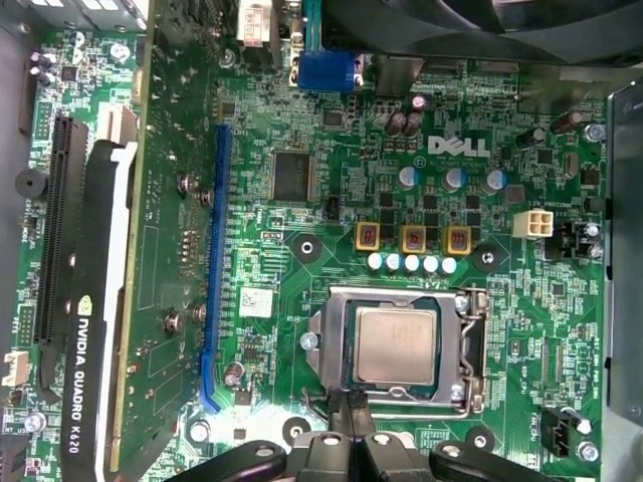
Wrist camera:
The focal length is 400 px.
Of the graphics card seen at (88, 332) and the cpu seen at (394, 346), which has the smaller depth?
graphics card
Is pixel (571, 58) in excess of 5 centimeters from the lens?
Yes
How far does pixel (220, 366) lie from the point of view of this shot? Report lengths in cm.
16.2
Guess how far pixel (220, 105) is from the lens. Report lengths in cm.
16.0
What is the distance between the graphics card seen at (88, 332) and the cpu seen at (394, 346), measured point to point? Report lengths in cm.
10.8
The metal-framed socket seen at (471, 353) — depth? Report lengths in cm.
16.2
